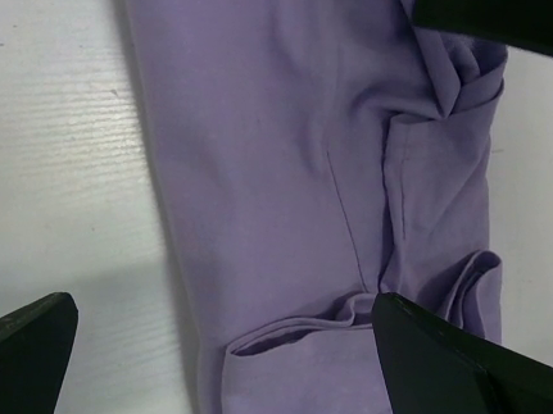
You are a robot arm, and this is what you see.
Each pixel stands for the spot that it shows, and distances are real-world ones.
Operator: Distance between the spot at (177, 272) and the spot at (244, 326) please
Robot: That's roughly 40 millimeters.
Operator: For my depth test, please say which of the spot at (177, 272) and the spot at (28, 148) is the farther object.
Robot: The spot at (177, 272), by depth.
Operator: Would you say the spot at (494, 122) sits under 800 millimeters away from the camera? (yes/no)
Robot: yes
